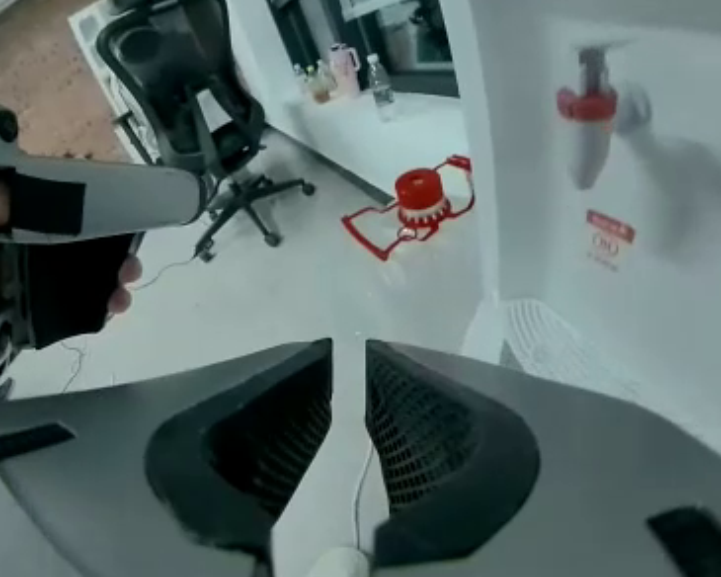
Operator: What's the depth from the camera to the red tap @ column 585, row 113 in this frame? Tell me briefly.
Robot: I'd say 8.5 cm.
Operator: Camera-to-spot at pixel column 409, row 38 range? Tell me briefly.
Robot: 97.5 cm or so.
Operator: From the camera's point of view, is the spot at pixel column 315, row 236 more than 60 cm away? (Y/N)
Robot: Y
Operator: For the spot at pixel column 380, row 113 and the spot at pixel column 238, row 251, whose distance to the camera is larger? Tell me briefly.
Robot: The spot at pixel column 238, row 251, it's more distant.
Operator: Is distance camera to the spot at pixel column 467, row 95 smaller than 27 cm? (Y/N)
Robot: Y
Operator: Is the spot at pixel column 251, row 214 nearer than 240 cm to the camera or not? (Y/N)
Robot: Y
